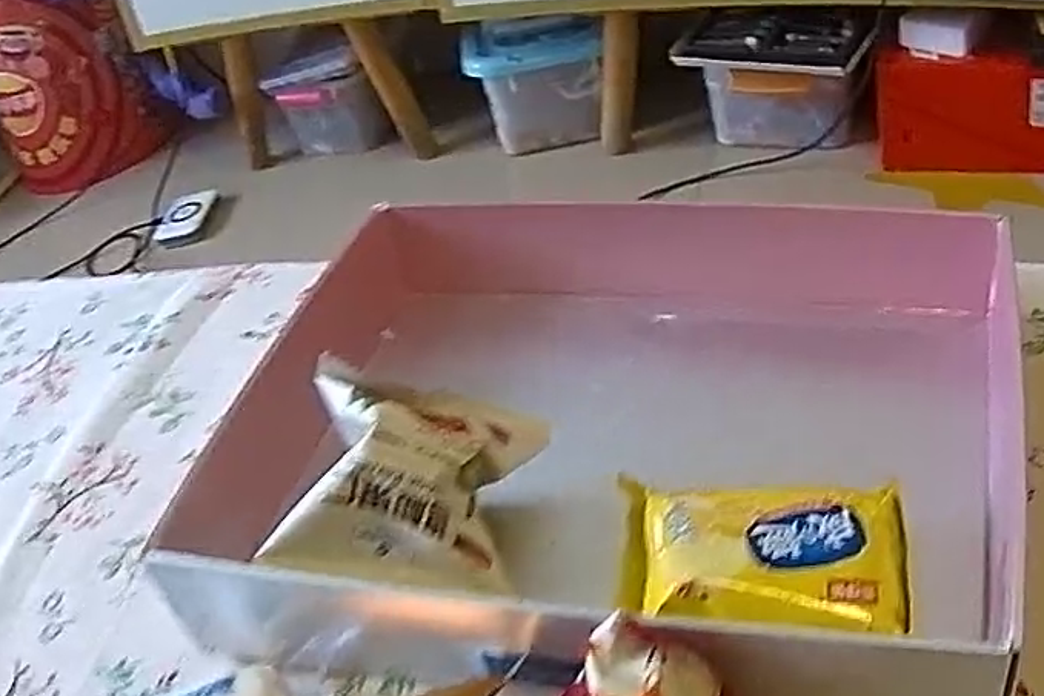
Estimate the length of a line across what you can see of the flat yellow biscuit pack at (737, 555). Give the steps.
Actual size: about 8.0 cm
Edges: (625, 554), (906, 559)
Apparent size = sqrt((906 - 625)^2 + (559 - 554)^2) = 281 px
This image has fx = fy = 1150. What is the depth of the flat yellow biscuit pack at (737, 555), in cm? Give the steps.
Depth = focal length * actual size / apparent size = 1150 * 8.0 / 281 = 32.7 cm
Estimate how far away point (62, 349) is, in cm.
50.2
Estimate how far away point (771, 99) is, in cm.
109.4
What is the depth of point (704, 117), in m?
1.20
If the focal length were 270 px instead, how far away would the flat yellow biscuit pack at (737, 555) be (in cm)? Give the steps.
Depth = focal length * actual size / apparent size = 270 * 8.0 / 281 = 7.7 cm
